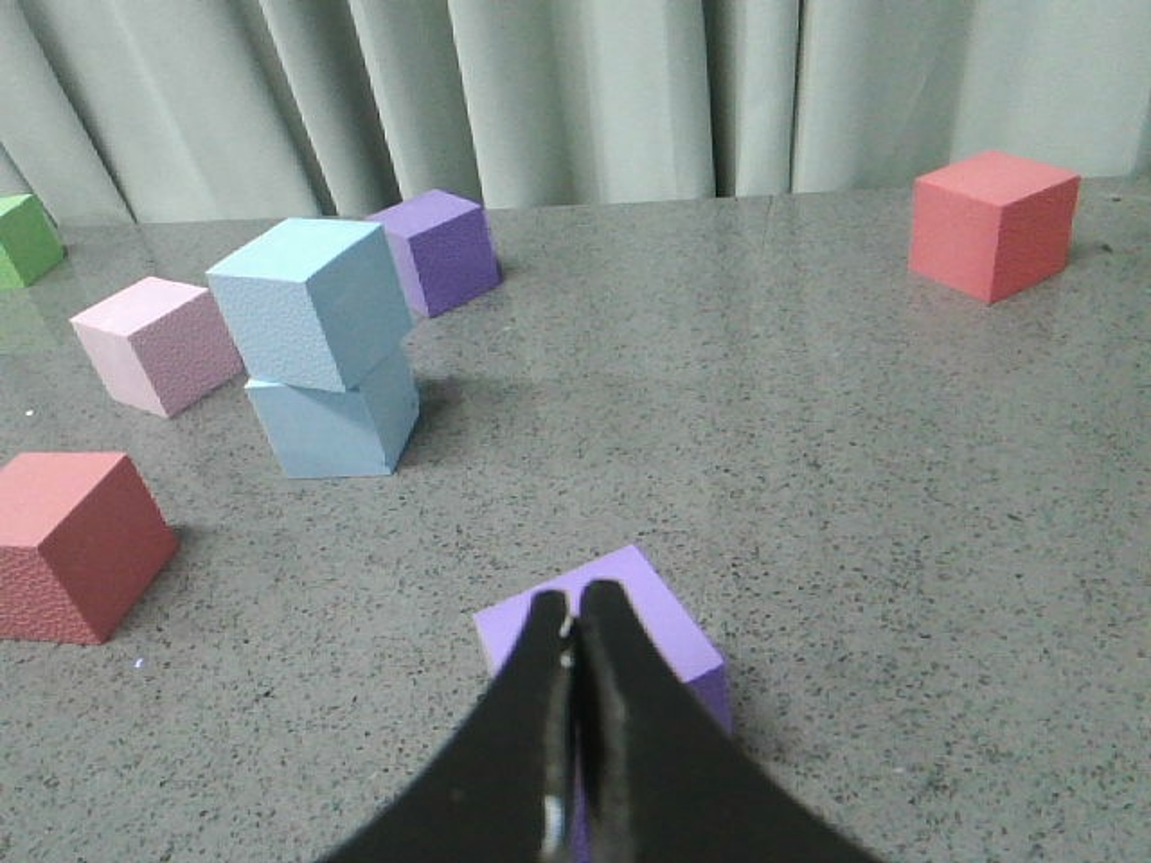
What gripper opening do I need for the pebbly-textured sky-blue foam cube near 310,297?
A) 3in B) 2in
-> A
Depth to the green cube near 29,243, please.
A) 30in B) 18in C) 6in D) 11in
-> A
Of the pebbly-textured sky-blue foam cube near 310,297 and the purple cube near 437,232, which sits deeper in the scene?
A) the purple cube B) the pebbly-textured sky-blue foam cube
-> A
